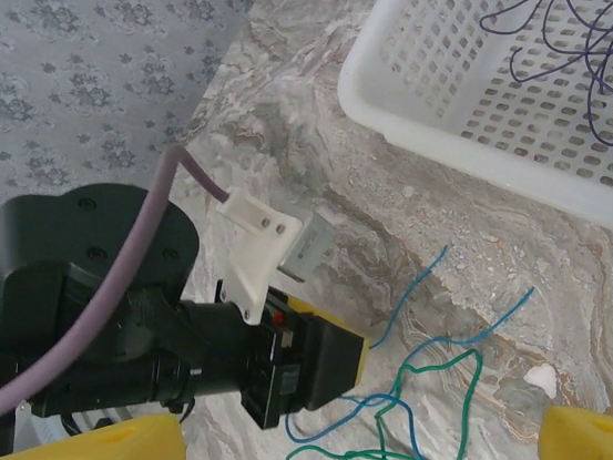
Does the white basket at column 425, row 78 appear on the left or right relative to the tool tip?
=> Right
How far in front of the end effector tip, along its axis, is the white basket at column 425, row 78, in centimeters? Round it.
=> ~28 centimeters
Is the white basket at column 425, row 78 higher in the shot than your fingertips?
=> Yes
